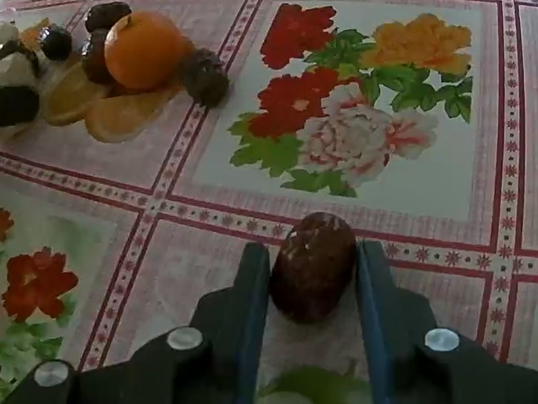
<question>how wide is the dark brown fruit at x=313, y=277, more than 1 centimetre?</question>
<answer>yes</answer>
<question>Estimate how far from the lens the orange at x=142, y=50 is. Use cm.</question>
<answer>About 17.0 centimetres.</answer>
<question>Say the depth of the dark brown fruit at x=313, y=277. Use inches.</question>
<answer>Roughly 4.3 inches.</answer>
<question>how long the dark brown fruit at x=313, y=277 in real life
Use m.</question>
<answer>0.031 metres end to end.</answer>
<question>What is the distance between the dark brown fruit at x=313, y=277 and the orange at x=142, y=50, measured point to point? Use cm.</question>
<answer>About 11.8 centimetres apart.</answer>
